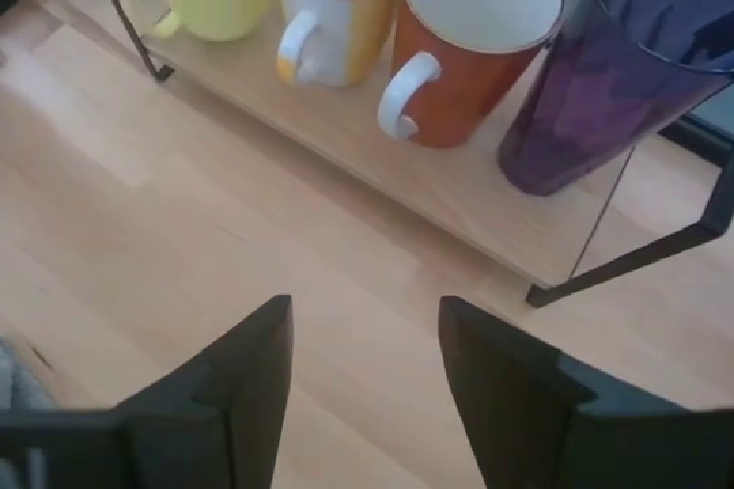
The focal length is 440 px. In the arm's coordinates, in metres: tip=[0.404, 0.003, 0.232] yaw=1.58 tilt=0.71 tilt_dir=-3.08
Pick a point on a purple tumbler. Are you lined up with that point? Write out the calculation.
Purple tumbler: pixel (647, 55)
Spot straight below the gripper: (357, 377)
Gap right in the picture ~ 0.136 m
Gap up in the picture ~ 0.136 m
Picture right, in the arm's axes = (cos(yaw), sin(yaw)) = (cos(1.58), sin(1.58)) = (-0.009, 1.000)
Picture up, in the arm's axes = (-sin(yaw), cos(yaw)) = (-1.000, -0.009)
Move = gap right * picture right + gap up * picture up = 0.136 * (-0.009, 1.000) + 0.136 * (-1.000, -0.009) = (-0.137, 0.135) m
Goal = tip + move = (0.404, 0.003) + (-0.137, 0.135) = (0.267, 0.138) m
Length of the move = sqrt((-0.137)**2 + 0.135**2) = 0.192 m
Lined up (within 0.02 m)? 0.192 >= 0.02, so no
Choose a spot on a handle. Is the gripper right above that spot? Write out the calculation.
Handle: pixel (420, 72)
Spot straight below the gripper: (357, 377)
Gap right in the picture ~ 0.035 m
Gap up in the picture ~ 0.160 m
Picture right, in the arm's axes = (cos(yaw), sin(yaw)) = (cos(1.58), sin(1.58)) = (-0.009, 1.000)
Picture up, in the arm's axes = (-sin(yaw), cos(yaw)) = (-1.000, -0.009)
Move = gap right * picture right + gap up * picture up = 0.035 * (-0.009, 1.000) + 0.160 * (-1.000, -0.009) = (-0.160, 0.034) m
Goal = tip + move = (0.404, 0.003) + (-0.160, 0.034) = (0.244, 0.037) m
Length of the move = sqrt((-0.160)**2 + 0.034**2) = 0.164 m
Lined up (within 0.02 m)? 0.164 >= 0.02, so no
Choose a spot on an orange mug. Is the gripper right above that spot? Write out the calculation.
Orange mug: pixel (468, 41)
Spot straight below the gripper: (357, 377)
Gap right in the picture ~ 0.061 m
Gap up in the picture ~ 0.167 m
Picture right, in the arm's axes = (cos(yaw), sin(yaw)) = (cos(1.58), sin(1.58)) = (-0.009, 1.000)
Picture up, in the arm's axes = (-sin(yaw), cos(yaw)) = (-1.000, -0.009)
Move = gap right * picture right + gap up * picture up = 0.061 * (-0.009, 1.000) + 0.167 * (-1.000, -0.009) = (-0.168, 0.059) m
Goal = tip + move = (0.404, 0.003) + (-0.168, 0.059) = (0.236, 0.062) m
Length of the move = sqrt((-0.168)**2 + 0.059**2) = 0.178 m
Lined up (within 0.02 m)? 0.178 >= 0.02, so no
